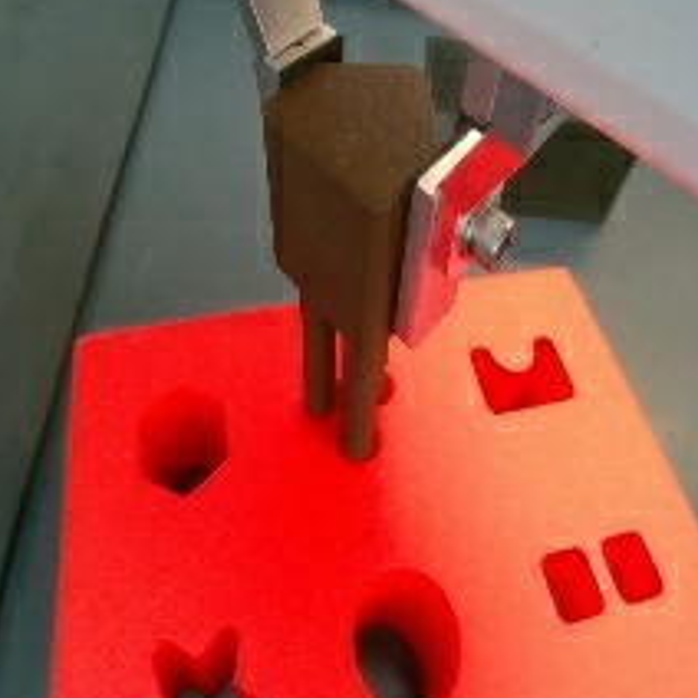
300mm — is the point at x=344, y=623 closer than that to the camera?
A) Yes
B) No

A

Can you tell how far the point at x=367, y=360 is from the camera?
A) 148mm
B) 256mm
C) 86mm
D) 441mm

A

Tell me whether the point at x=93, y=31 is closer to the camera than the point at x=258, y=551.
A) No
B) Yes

A

